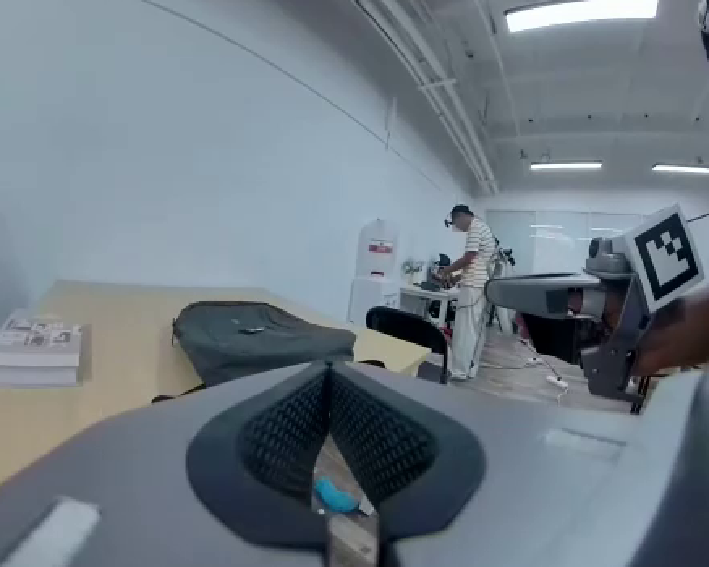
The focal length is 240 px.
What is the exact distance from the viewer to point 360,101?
1657 mm

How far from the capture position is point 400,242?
2526 mm

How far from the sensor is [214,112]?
0.880 meters

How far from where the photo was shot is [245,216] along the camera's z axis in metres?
1.160

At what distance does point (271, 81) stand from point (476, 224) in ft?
6.349

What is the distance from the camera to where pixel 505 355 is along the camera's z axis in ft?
9.525

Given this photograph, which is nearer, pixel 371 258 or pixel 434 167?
pixel 371 258

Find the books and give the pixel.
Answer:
(34,345)

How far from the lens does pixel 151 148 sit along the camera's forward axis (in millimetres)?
718

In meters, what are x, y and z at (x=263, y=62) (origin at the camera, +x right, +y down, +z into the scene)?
(-0.490, -1.234, 0.976)

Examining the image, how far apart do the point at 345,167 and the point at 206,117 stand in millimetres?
1045

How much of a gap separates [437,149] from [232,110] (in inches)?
114.06

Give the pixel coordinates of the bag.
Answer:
(250,332)

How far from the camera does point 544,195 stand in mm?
4073

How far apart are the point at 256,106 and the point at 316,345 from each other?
130.8 centimetres

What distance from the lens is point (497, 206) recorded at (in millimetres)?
4586

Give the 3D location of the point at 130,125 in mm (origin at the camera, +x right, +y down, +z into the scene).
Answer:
(-903, -618, 618)

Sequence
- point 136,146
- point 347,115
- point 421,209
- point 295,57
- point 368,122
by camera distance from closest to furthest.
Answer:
1. point 136,146
2. point 295,57
3. point 347,115
4. point 368,122
5. point 421,209
